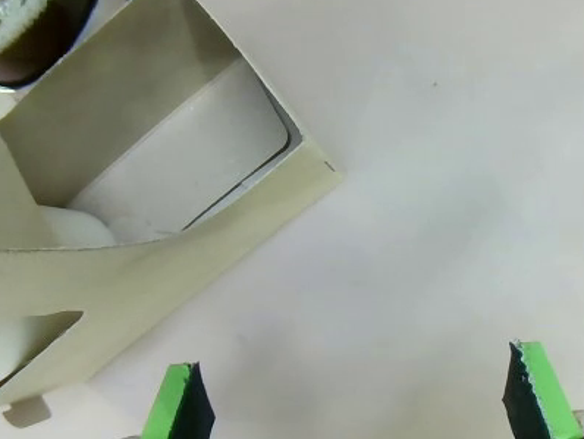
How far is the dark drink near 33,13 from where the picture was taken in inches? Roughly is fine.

8 inches

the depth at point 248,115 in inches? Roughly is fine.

10 inches

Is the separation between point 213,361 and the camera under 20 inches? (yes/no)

yes

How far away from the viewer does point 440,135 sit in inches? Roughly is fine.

9 inches

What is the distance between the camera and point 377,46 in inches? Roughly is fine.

10 inches

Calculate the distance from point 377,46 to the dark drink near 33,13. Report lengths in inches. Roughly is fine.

6 inches

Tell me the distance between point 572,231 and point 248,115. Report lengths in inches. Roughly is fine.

6 inches

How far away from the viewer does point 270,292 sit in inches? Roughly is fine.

10 inches

